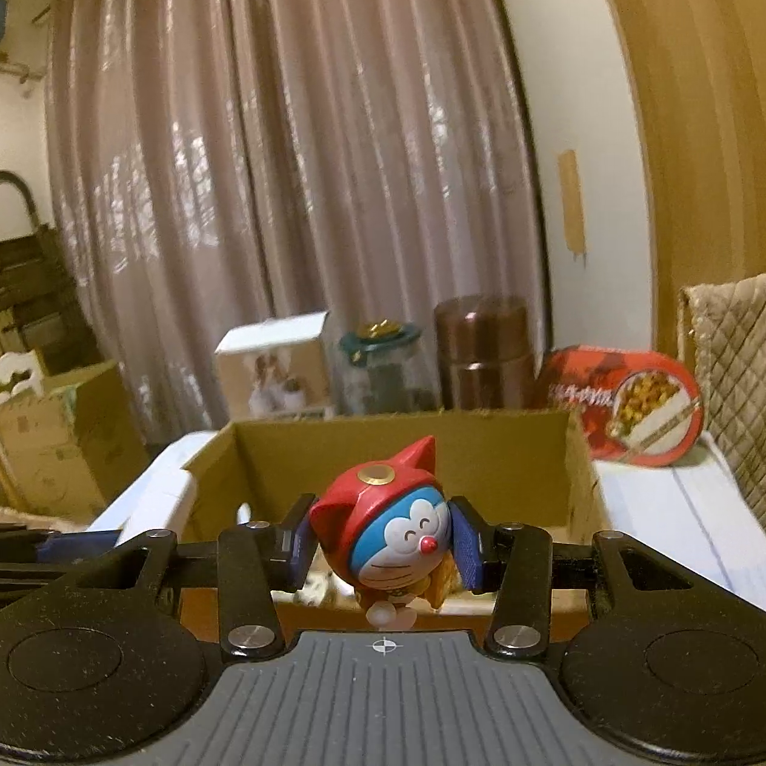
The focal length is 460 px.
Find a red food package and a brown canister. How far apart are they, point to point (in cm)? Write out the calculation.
Red food package: pixel (639, 403), depth ≈ 45.6 cm
Brown canister: pixel (487, 368), depth ≈ 48.2 cm
Difference across the image ≈ 18.0 cm
Depth difference = 48.2 − 45.6 = 2.6 cm
Straight-line distance = √(difference across the image² + depth difference²) = √(18.0² + 2.6²) = 18.2 cm
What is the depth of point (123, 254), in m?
1.501
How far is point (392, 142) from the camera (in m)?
1.229
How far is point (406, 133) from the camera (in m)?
1.211
